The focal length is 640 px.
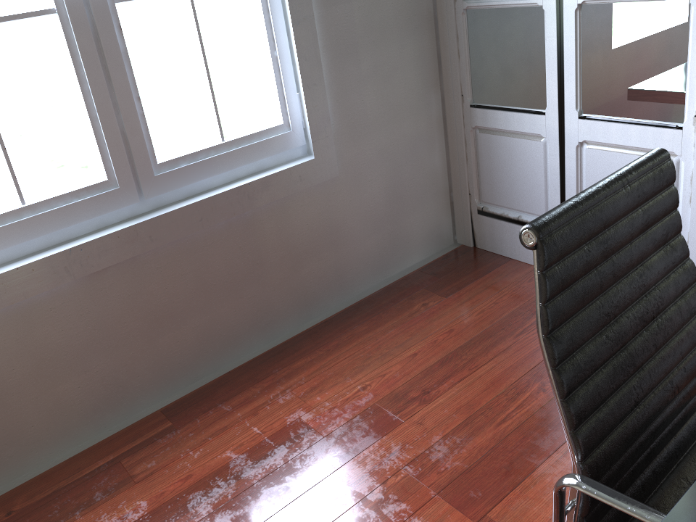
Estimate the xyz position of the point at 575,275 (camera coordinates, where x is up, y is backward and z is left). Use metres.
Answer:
(-0.02, -1.01, -0.36)

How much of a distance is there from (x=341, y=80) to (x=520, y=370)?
133 centimetres

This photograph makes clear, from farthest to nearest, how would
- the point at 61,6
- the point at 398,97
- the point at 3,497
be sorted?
the point at 398,97, the point at 3,497, the point at 61,6

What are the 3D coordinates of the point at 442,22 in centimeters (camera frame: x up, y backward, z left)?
(106, -280, -42)

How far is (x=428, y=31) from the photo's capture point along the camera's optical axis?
283cm

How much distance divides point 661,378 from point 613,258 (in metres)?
0.24

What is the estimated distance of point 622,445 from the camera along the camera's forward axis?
1.07 m

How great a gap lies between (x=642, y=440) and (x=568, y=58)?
1.71 meters

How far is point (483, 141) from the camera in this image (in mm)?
2913

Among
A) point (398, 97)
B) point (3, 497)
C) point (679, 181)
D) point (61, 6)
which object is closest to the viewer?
point (61, 6)

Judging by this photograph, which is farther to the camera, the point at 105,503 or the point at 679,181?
the point at 679,181

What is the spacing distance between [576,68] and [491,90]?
437 millimetres

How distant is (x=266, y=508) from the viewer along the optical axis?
1908mm

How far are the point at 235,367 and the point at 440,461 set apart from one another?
95 centimetres

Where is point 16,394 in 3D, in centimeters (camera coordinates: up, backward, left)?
(-43, -212, 108)

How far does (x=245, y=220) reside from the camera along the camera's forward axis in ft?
8.17

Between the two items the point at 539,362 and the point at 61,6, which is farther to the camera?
the point at 539,362

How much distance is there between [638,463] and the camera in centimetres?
115

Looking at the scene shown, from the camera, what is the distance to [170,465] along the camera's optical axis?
212 cm

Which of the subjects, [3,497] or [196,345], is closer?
[3,497]

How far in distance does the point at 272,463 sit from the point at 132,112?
125 centimetres

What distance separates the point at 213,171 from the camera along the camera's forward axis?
7.94 ft

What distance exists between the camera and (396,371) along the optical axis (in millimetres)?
2398
